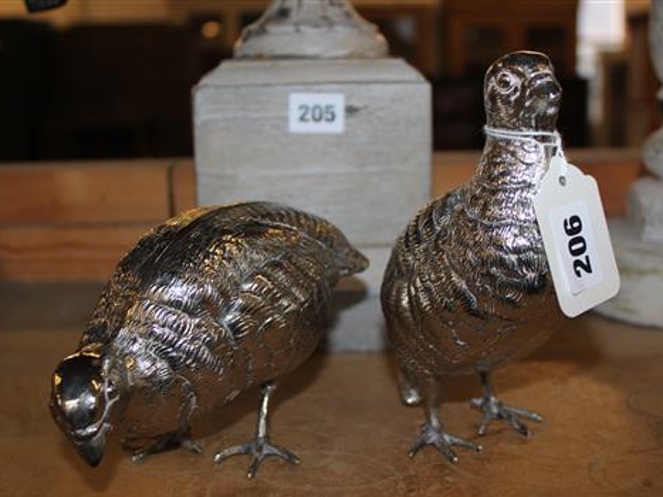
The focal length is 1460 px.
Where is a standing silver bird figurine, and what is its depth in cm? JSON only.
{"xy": [479, 259], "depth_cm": 55.4}
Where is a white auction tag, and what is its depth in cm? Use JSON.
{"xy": [575, 237], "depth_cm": 54.8}
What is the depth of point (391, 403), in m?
0.67
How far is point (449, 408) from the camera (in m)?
0.66
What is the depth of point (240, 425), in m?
0.64
